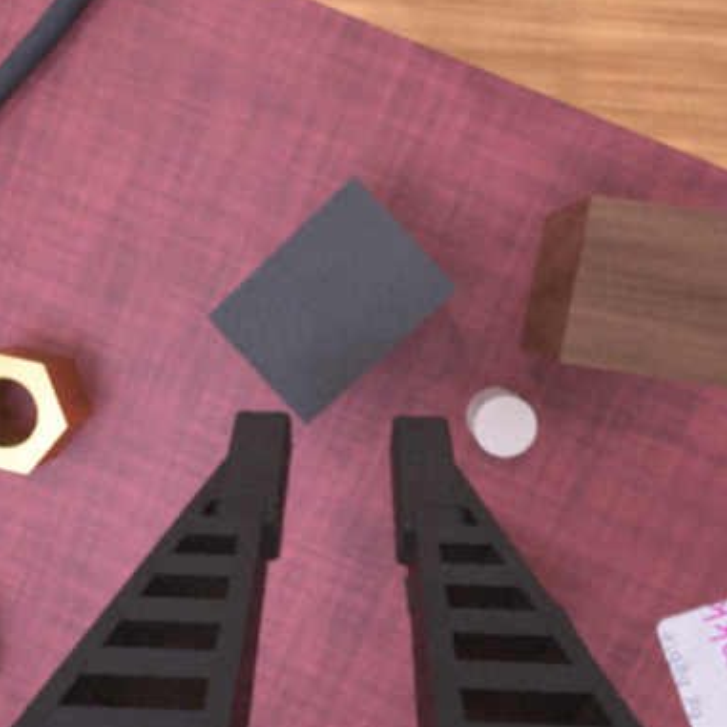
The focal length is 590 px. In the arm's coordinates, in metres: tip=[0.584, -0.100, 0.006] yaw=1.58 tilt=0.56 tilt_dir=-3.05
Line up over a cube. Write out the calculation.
Cube: pixel (643, 289)
Where the gripper would land: (353, 381)
Error right in the image: about 0.065 m
Error up in the image: about 0.028 m
Image right, in the arm's axes = (cos(yaw), sin(yaw)) = (cos(1.58), sin(1.58)) = (-0.009, 1.000)
Image up, in the arm's axes = (-sin(yaw), cos(yaw)) = (-1.000, -0.009)
Move = error right * image right + error up * image up = 0.065 * (-0.009, 1.000) + 0.028 * (-1.000, -0.009) = (-0.029, 0.065) m
New position = tip + move = (0.584, -0.100) + (-0.029, 0.065) = (0.555, -0.035) m
Distance to move = sqrt((-0.029)^2 + 0.065^2) = 0.071 m
Lined up already (within 0.02 m)? 0.071 >= 0.02, so no
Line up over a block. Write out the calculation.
Block: pixel (331, 300)
Where the gripper would land: (353, 381)
Error right in the image: about -0.005 m
Error up in the image: about 0.024 m
Image right, in the arm's axes = (cos(yaw), sin(yaw)) = (cos(1.58), sin(1.58)) = (-0.009, 1.000)
Image up, in the arm's axes = (-sin(yaw), cos(yaw)) = (-1.000, -0.009)
Move = error right * image right + error up * image up = -0.005 * (-0.009, 1.000) + 0.024 * (-1.000, -0.009) = (-0.024, -0.005) m
New position = tip + move = (0.584, -0.100) + (-0.024, -0.005) = (0.560, -0.105) m
Distance to move = sqrt((-0.024)^2 + (-0.005)^2) = 0.025 m
Lined up already (within 0.02 m)? 0.025 >= 0.02, so no
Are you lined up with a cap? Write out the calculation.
Cap: pixel (500, 422)
Where the gripper would land: (353, 381)
Error right in the image: about 0.041 m
Error up in the image: about -0.008 m
Image right, in the arm's axes = (cos(yaw), sin(yaw)) = (cos(1.58), sin(1.58)) = (-0.009, 1.000)
Image up, in the arm's axes = (-sin(yaw), cos(yaw)) = (-1.000, -0.009)
Move = error right * image right + error up * image up = 0.041 * (-0.009, 1.000) + (-0.008) * (-1.000, -0.009) = (0.008, 0.041) m
New position = tip + move = (0.584, -0.100) + (0.008, 0.041) = (0.592, -0.059) m
Distance to move = sqrt(0.008^2 + 0.041^2) = 0.042 m
Lined up (within 0.02 m)? 0.042 >= 0.02, so no
